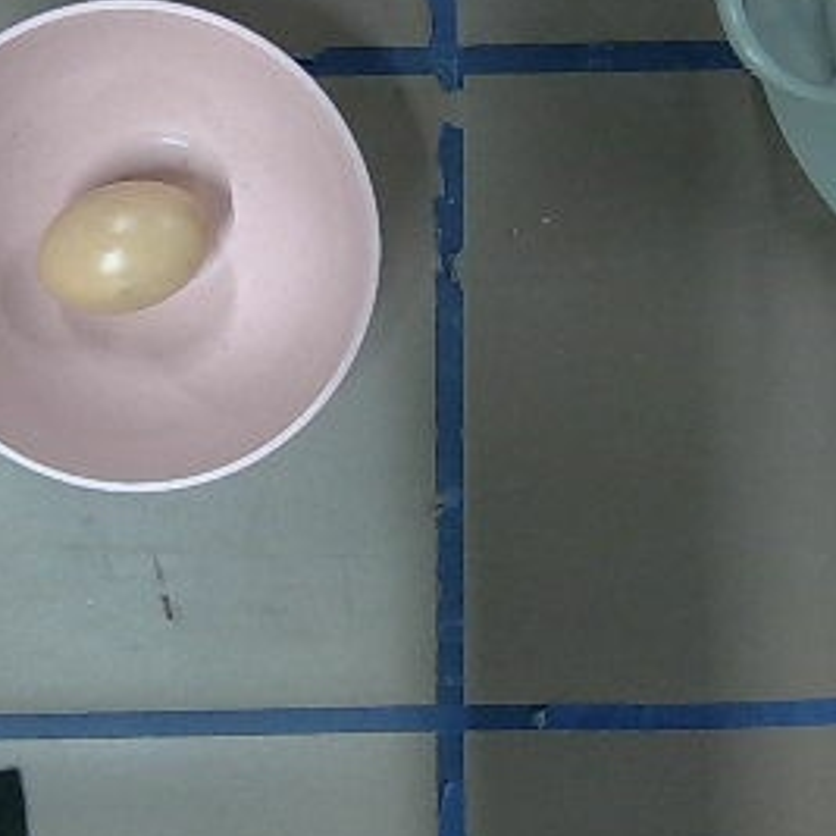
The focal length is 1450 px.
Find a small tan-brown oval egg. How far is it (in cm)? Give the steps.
Location: (133, 239)
Opposite edges: (42, 245), (208, 245)
Span in pixels = 208 - 42 = 166 px
Actual span ≈ 5.4 cm
Distance from the camera = focal length · actual span / span in pixels = 1450 · 5.4 / 166 = 47.2 cm
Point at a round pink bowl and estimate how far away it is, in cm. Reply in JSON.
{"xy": [183, 389], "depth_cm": 49.7}
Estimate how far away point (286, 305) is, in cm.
48.9
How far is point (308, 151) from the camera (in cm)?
45.9
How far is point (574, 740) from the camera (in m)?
0.53
